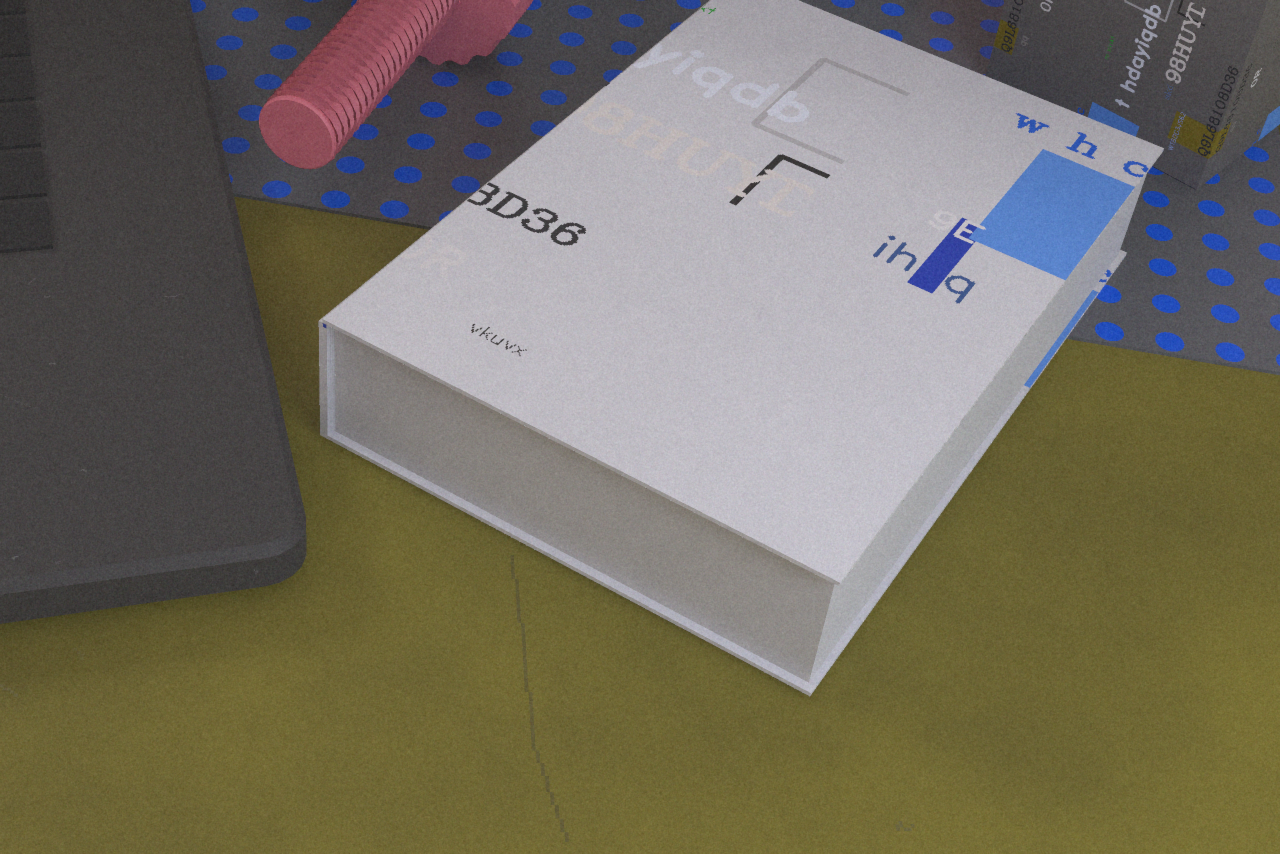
<question>Which is closer to the camera if you compare the book at (740,321) and the bolt at (373,67)? Use a full sentence.</question>
<answer>Between the book at (740,321) and the bolt at (373,67), the one that comes first in depth is the book.</answer>
<question>Give the 3D distance separating the point at (1026,247) and the book at (740,321). Use a full sentence.</question>
<answer>The point at (1026,247) and the book at (740,321) sit about 73mm from each other.</answer>
<question>Tell me the distance from the viewpoint to the point at (1026,247). Use a full sentence.</question>
<answer>In this image, the depth of the point at (1026,247) is roughly 424mm.</answer>
<question>What's the spatial distance between the bolt at (373,67) and the point at (651,400)? Use a full sentence.</question>
<answer>The segment joining the bolt at (373,67) and the point at (651,400) has a length of 130mm.</answer>
